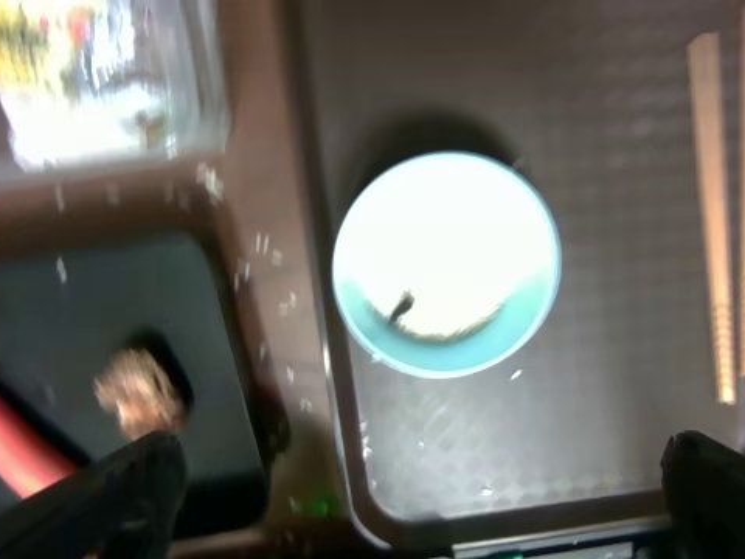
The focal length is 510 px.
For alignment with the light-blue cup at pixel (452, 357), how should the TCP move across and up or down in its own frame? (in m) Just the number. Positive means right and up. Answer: (+0.015, -0.101)
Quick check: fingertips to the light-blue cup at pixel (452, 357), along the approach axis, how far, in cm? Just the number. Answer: 17.8
